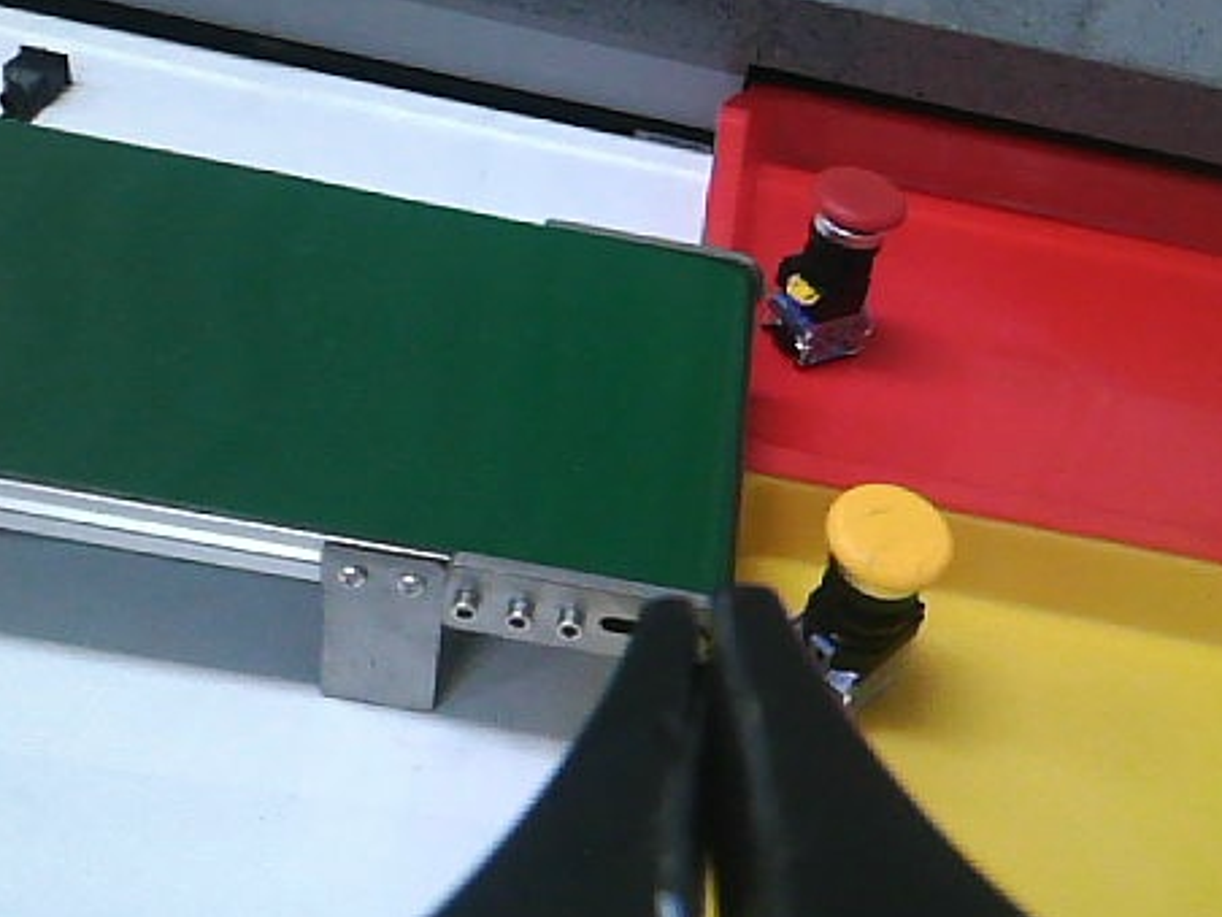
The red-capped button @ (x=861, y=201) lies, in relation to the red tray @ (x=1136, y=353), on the left side of it in the image.
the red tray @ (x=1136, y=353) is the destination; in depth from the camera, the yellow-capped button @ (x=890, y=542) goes farther
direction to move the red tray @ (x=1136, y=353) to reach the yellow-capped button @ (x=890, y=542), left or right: left
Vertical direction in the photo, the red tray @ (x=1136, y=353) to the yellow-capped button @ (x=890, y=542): down.
